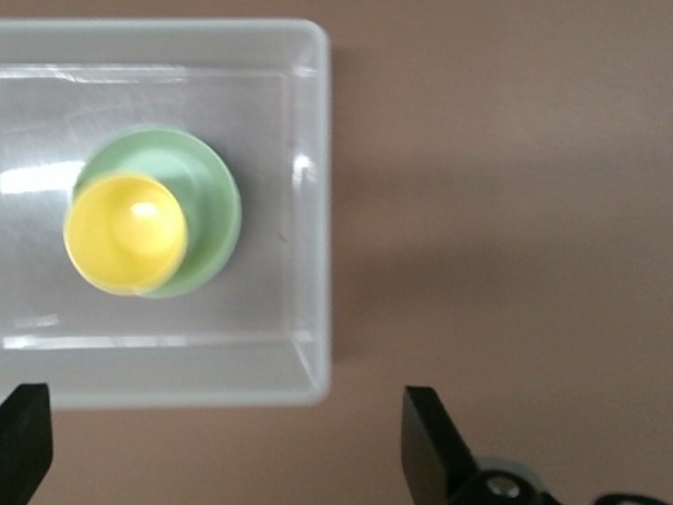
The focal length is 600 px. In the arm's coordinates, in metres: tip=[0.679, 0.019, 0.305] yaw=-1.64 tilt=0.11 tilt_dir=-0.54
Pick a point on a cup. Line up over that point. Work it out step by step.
Cup: at (128, 230)
Going straight down, the gripper lands at: (234, 278)
Offset right in the image ≈ -0.064 m
Offset up in the image ≈ 0.044 m
Image right, in the arm's axes = (cos(yaw), sin(yaw)) = (cos(-1.64), sin(-1.64)) = (-0.069, -0.998)
Image up, in the arm's axes = (-sin(yaw), cos(yaw)) = (0.998, -0.069)
Move = offset right × image right + offset up × image up = -0.064 × (-0.069, -0.998) + 0.044 × (0.998, -0.069) = (0.048, 0.061) m
Target = tip + move = (0.679, 0.019) + (0.048, 0.061) = (0.727, 0.080) m
Distance to move = √(0.048² + 0.061²) = 0.078 m
Lined up before moving (within 0.02 m)? 0.078 ≥ 0.02, so no
